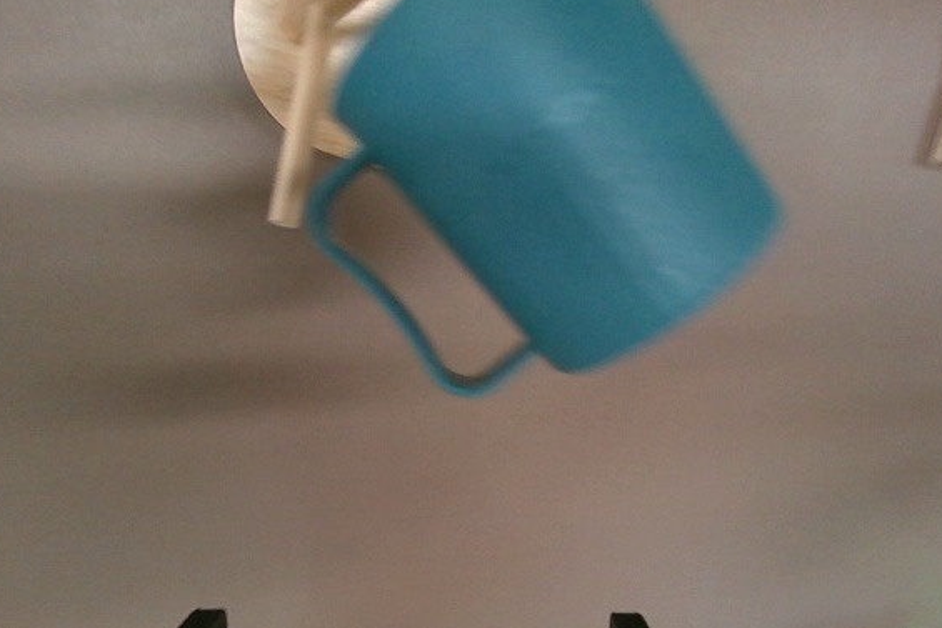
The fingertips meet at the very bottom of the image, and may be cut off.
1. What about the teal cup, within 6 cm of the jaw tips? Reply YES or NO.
NO
